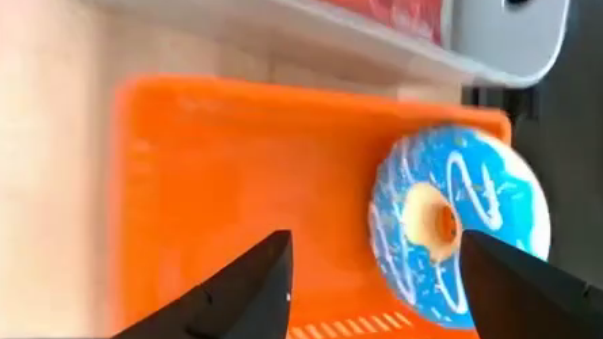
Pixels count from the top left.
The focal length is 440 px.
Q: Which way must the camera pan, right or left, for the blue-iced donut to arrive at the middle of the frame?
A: right
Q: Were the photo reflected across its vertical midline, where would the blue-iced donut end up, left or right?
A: left
